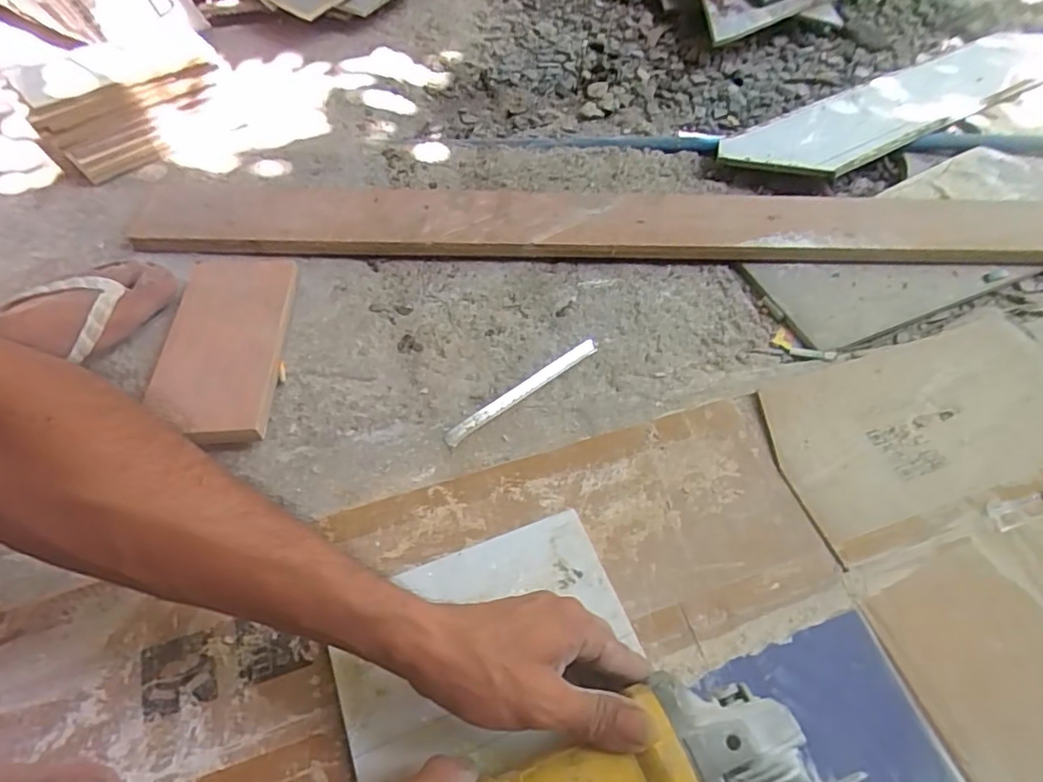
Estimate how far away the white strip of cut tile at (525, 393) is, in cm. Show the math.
Opposite edges: (445, 442), (594, 342)
Real span ≈ 17.2 cm
Apparent span = √((594 - 445)² + (442 - 342)²) = 179 px
Focal length ≈ 600 px
Depth = focal length · real span / apparent span = 600 · 17.2 / 179 = 57.7 cm
